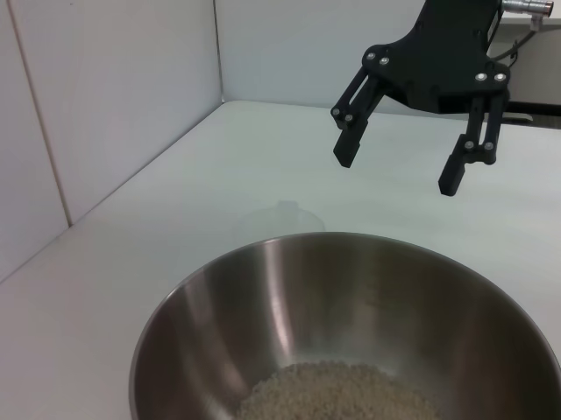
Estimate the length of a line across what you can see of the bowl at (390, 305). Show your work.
Physical size: about 22.6 cm
Edge pixels: (146, 326), (535, 326)
Size in the image = 535 - 146 = 389 px
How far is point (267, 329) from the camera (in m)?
0.39
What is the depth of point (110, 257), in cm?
51.9
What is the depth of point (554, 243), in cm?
51.5
